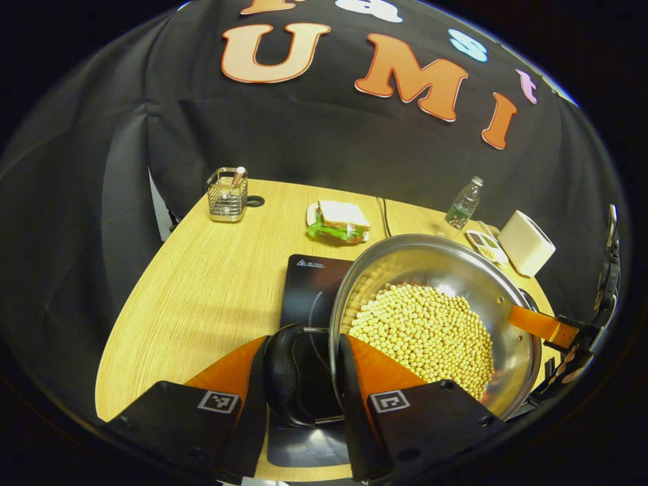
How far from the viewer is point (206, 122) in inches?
20.16

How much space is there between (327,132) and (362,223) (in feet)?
1.15

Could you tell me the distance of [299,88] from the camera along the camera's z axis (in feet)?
1.52

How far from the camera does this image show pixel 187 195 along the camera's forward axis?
0.71 metres

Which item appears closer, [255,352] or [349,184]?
[255,352]

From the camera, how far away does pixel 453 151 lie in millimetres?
596

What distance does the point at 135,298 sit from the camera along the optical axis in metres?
0.22

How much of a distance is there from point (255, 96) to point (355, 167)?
0.40 metres

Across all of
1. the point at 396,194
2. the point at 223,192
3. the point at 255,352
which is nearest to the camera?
the point at 255,352

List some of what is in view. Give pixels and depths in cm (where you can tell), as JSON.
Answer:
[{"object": "wire utensil holder", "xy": [227, 194]}, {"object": "plate", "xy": [312, 214], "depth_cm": 48.5}, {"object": "steel pot", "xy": [411, 260], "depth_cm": 19.9}, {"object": "black induction cooktop", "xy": [309, 280]}]

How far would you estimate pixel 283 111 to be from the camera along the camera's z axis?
1.678 ft

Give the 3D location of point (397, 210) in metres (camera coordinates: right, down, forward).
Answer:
(0.233, -0.114, 0.644)

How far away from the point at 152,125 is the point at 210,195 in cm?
49.8

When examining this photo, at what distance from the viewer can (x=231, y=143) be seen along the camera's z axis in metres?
0.57

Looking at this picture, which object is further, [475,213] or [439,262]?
[475,213]

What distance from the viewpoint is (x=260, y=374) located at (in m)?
0.08

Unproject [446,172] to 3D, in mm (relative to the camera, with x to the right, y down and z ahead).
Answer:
(449, -288, 654)

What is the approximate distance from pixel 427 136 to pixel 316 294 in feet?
2.20
